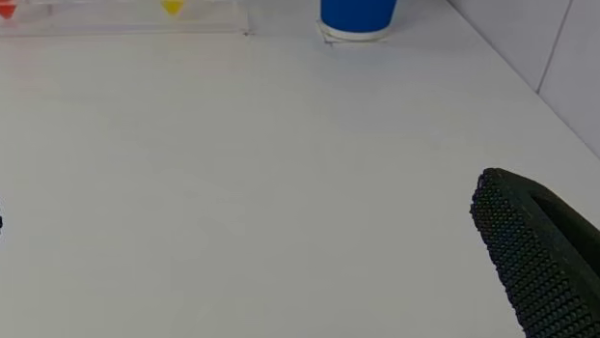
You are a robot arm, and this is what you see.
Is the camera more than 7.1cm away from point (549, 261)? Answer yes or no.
Yes
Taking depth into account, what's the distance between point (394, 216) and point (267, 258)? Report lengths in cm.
~7.8cm
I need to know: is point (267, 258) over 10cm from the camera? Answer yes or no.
Yes
